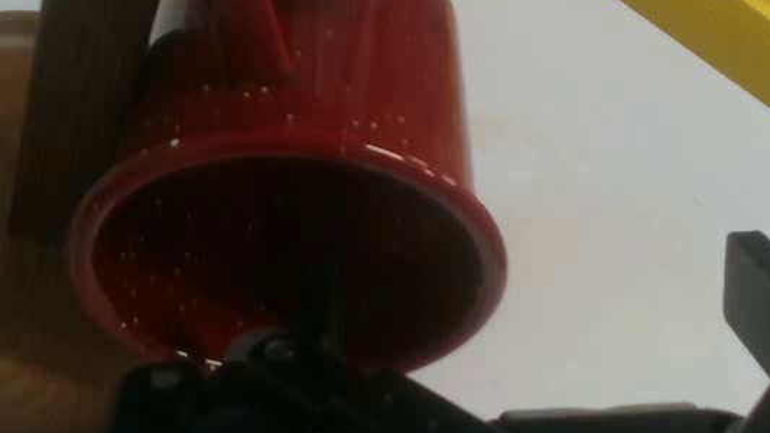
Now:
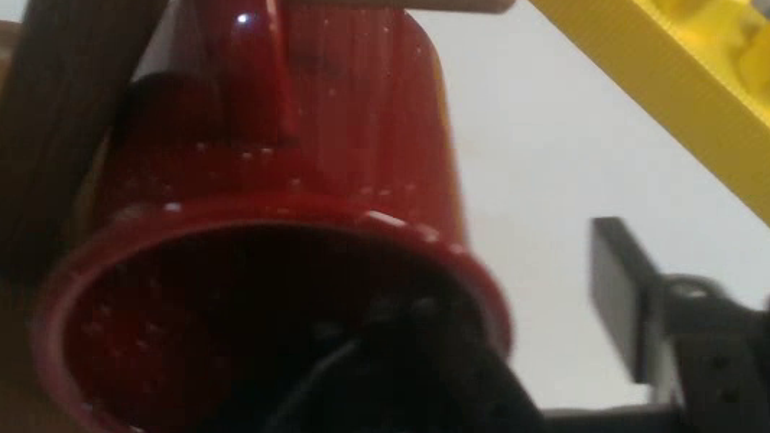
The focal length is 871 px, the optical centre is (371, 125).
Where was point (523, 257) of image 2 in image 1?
[547, 177]
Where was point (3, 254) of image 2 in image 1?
[56, 222]
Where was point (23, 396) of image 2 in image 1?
[93, 348]
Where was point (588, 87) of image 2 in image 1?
[594, 8]
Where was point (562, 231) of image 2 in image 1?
[583, 148]
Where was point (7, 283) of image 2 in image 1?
[64, 249]
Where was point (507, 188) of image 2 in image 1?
[524, 113]
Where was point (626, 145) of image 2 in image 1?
[637, 59]
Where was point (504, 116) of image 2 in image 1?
[514, 45]
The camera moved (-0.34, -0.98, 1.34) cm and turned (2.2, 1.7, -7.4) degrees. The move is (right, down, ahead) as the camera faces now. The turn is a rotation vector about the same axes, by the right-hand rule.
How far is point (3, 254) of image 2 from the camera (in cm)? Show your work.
In image 1: (56, 222)
Lens distortion: small
Corrected for the turn = (56, 222) rotated by (-2.2, -1.7, 7.4) degrees = (13, 213)
Disparity in y = 213 - 254 = -41 px
Pixels from centre = 213 - 125 = 88 px
Depth = (focal length * move down - pixels from centre * move ahead) / disparity = (871 * (-0.98) - 88 * 1.34) / (-41) = (-853.58 - 117.92) / (-41) = -971.5 / (-41) = 23.7 cm
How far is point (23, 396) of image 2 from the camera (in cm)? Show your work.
In image 1: (93, 348)
Lens distortion: small
Corrected for the turn = (93, 348) rotated by (-2.2, -1.7, 7.4) degrees = (32, 346)
Disparity in y = 346 - 396 = -50 px
Pixels from centre = 346 - 125 = 221 px
Depth = (focal length * move down - pixels from centre * move ahead) / disparity = (871 * (-0.98) - 221 * 1.34) / (-50) = (-853.58 - 296.14) / (-50) = -1149.72 / (-50) = 23.0 cm
